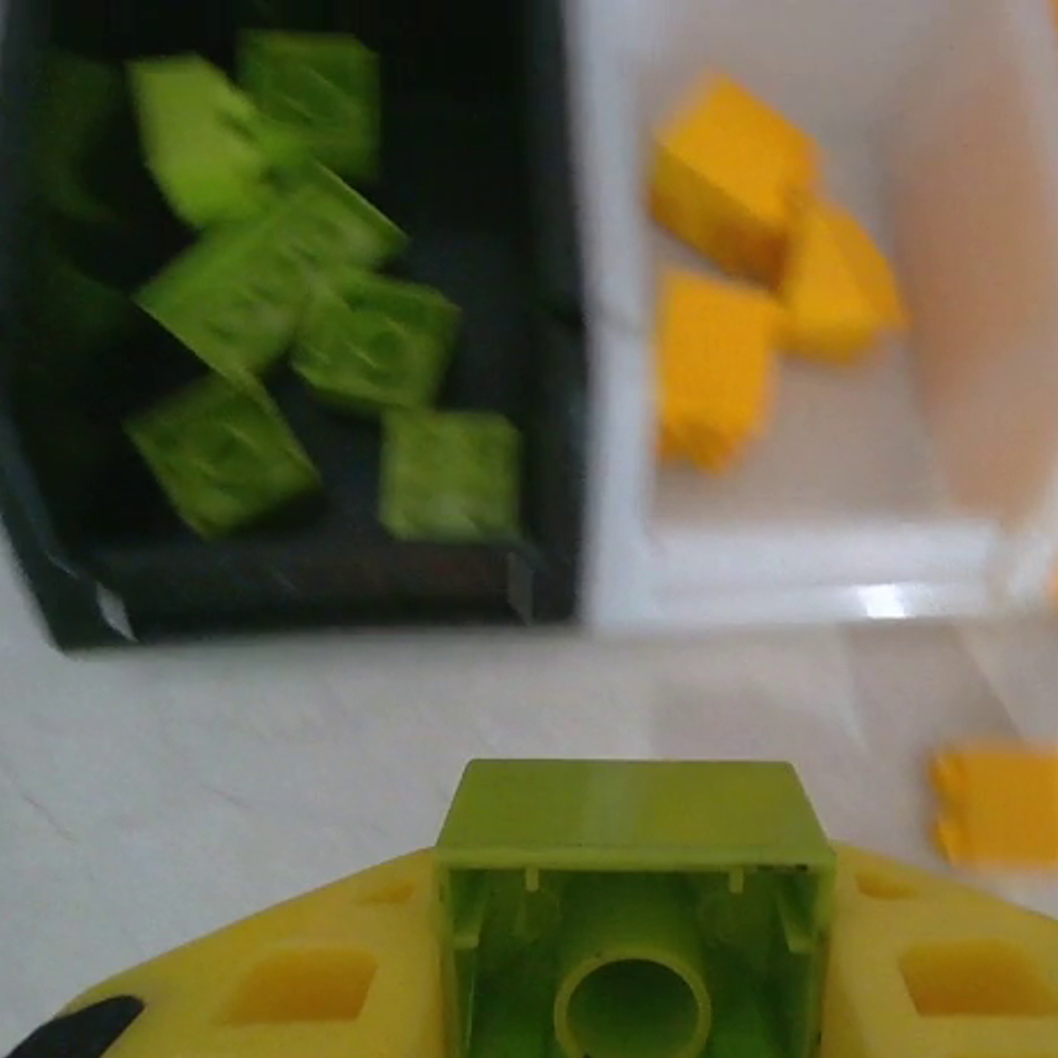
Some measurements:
[request] Hey, how wide's the yellow brick near 737,166 (centimeters)?
[reply] 4.5 centimeters wide.
[request] Measure how far the yellow brick near 737,166 and the green brick near 449,465 are from each other. [centimeters]
[reply] I'd say 11.6 centimeters.
[request] Which is the more distant of the lime green lego near 640,907 and the green brick near 449,465?
[reply] The green brick is the more distant one.
[request] What depth does the camera see the yellow brick near 737,166 at (centimeters)?
[reply] That's 25.1 centimeters.
